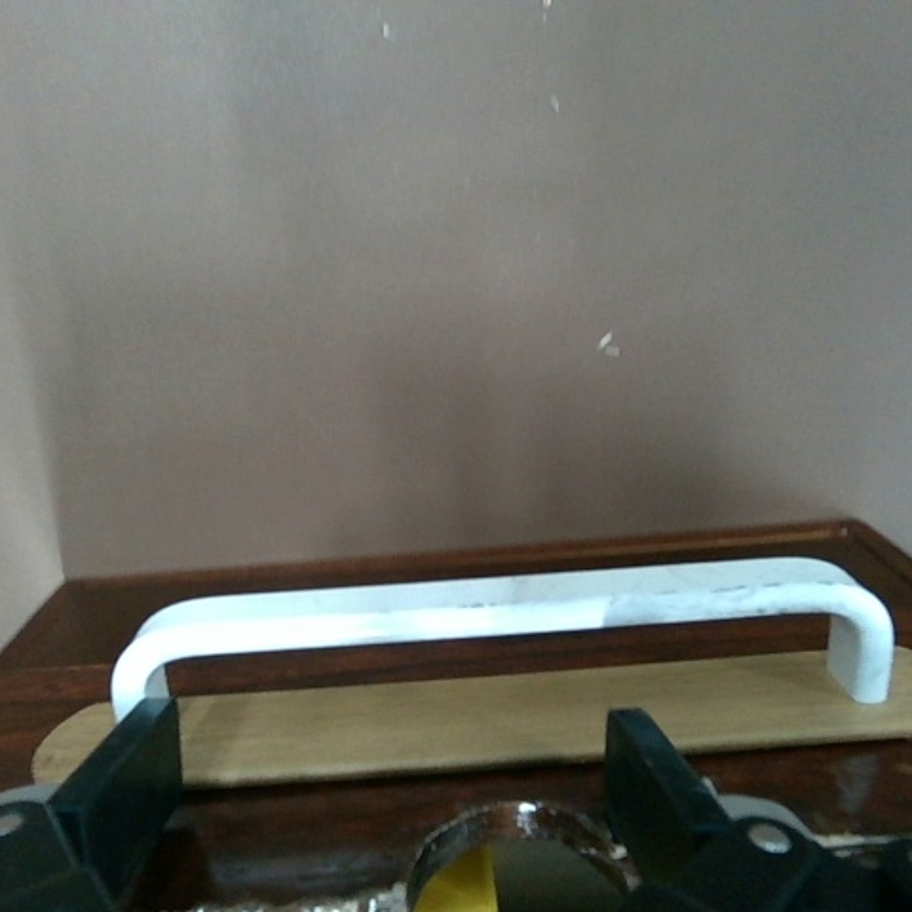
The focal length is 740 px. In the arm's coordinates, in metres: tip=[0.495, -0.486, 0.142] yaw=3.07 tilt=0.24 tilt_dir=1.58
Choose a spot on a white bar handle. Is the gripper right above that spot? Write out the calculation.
White bar handle: at (493, 605)
Spot straight below the gripper: (396, 742)
Gap right in the picture ≈ 0.020 m
Gap up in the picture ≈ 0.038 m
Picture right, in the arm's axes = (cos(yaw), sin(yaw)) = (cos(3.07), sin(3.07)) = (-0.997, 0.072)
Picture up, in the arm's axes = (-sin(yaw), cos(yaw)) = (-0.072, -0.997)
Move = gap right * picture right + gap up * picture up = 0.020 * (-0.997, 0.072) + 0.038 * (-0.072, -0.997) = (-0.023, -0.036) m
Goal = tip + move = (0.495, -0.486) + (-0.023, -0.036) = (0.472, -0.522) m
Distance to move = sqrt((-0.023)^2 + (-0.036)^2) = 0.043 m
Lined up (within 0.02 m)? 0.043 >= 0.02, so no
